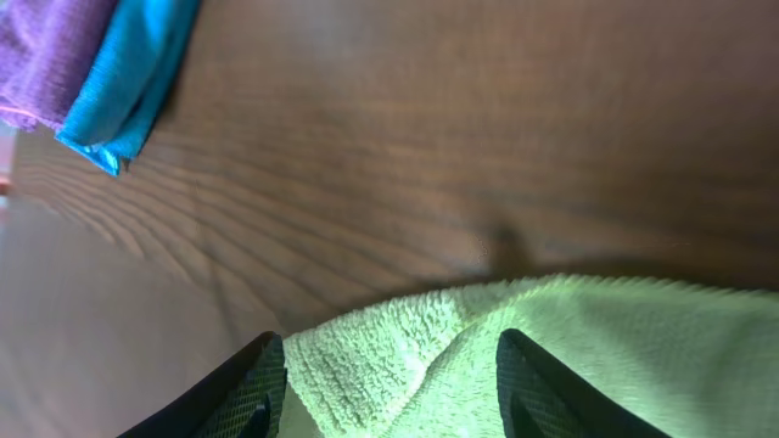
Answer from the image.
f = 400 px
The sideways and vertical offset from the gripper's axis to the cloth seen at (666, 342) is 2.8 in right and 0.1 in up.
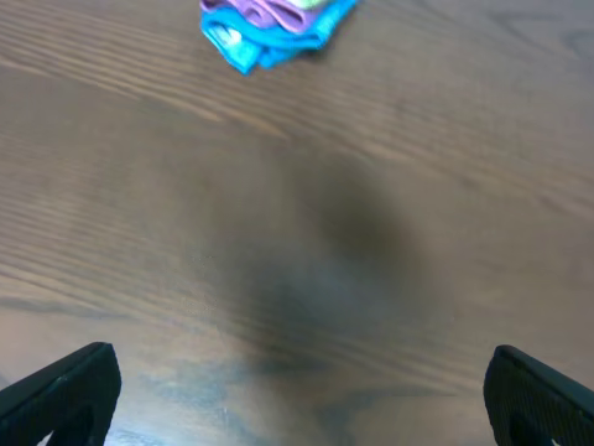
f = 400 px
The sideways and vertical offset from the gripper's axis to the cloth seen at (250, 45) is 1.8 in left and 2.3 in up.
